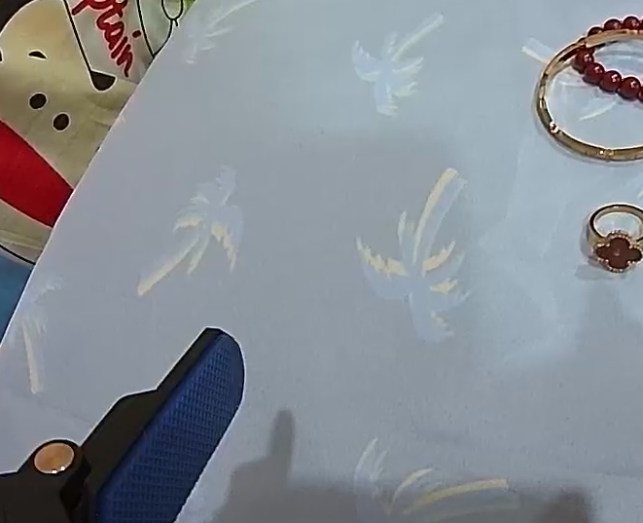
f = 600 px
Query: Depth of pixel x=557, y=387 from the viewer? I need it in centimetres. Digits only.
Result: 15.5
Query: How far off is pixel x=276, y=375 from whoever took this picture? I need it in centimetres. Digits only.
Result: 18.8
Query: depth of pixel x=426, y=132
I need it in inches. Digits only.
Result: 8.3
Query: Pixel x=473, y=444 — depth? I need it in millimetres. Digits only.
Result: 157
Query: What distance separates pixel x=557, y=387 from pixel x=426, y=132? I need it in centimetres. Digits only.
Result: 10.3
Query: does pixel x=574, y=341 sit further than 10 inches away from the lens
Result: no
